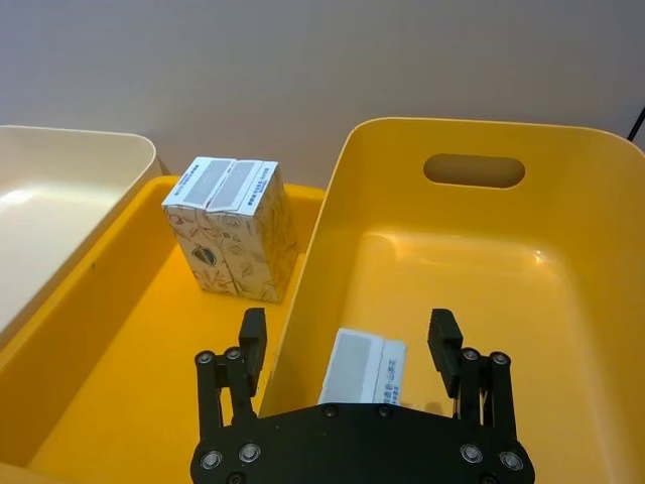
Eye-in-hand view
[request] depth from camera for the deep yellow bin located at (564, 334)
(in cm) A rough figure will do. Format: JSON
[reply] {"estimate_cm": 30}
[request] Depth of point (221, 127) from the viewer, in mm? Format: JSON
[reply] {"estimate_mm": 369}
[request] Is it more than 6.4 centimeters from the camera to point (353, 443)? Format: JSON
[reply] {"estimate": true}
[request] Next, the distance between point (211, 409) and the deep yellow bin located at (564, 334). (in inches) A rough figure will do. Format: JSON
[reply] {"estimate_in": 11}
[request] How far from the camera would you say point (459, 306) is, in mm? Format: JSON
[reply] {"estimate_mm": 328}
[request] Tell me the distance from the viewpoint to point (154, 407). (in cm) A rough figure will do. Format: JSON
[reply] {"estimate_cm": 28}
